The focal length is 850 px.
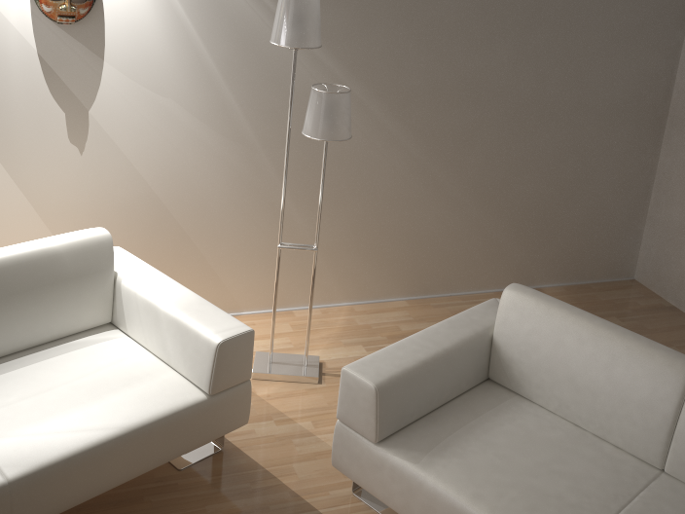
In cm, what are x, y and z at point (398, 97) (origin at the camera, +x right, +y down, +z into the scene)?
(28, -79, 415)

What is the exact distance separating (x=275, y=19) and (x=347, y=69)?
81 centimetres

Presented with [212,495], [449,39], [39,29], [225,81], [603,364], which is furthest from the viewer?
[449,39]

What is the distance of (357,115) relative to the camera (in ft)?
13.5

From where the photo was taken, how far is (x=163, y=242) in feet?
13.3

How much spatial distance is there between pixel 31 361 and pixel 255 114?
1.50 metres

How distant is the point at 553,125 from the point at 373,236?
1.16m

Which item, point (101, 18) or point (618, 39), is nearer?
point (101, 18)

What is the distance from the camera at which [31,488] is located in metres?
2.59

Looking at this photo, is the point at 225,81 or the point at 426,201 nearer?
the point at 225,81

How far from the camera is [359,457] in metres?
2.90

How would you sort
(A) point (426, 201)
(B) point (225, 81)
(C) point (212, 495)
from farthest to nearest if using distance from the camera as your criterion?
(A) point (426, 201), (B) point (225, 81), (C) point (212, 495)

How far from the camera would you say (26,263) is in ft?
10.1

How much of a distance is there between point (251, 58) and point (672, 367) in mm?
2196

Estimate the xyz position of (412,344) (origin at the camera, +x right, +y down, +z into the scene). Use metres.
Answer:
(0.24, 0.30, 3.03)

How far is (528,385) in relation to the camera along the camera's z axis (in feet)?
10.2

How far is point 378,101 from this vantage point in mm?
4118

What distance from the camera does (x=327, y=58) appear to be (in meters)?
3.93

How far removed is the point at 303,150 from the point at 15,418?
1.86 metres

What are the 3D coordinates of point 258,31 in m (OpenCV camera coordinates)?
(-0.38, -1.01, 3.77)

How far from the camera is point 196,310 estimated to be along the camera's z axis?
3.12 meters

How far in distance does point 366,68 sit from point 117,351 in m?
1.77
